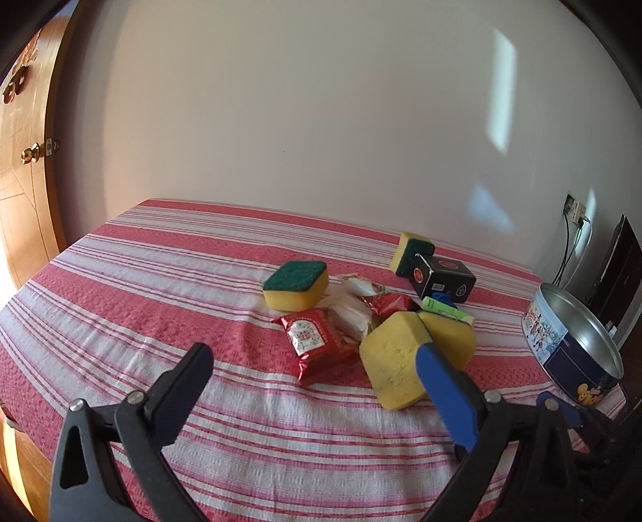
**Question:** How far is the surface at <405, 319> from the surface at <383, 141>? A rough figure will do. Use a full sentence.
**Answer:** The distance from the surface at <405, 319> to the surface at <383, 141> is 42 cm.

**Question:** What's the depth of the surface at <181, 341> in this frame? A rough figure will do. Use a full sentence.
**Answer:** The distance from the camera to the surface at <181, 341> is 19 cm.

**Question:** How much distance separates the camera from the surface at <476, 272>? A rough figure will do. Use a full sentence.
**Answer:** Looking through the camera, the surface at <476, 272> is about 43 cm away.

**Question:** From where the camera is, is the surface at <293, 481> the more distant one compared to the surface at <405, 319>? (yes/no)
**Answer:** No.

**Question:** Tell me how far into the scene the surface at <193, 223> sits, measured from the camera. A rough figure will do. Use a full sentence.
**Answer:** The surface at <193, 223> appears at a camera distance of 40 cm.

**Question:** Can you tell how far the surface at <274, 306> is from the camera? A rough figure will do. Use a full sentence.
**Answer:** The depth of the surface at <274, 306> is 25 cm.

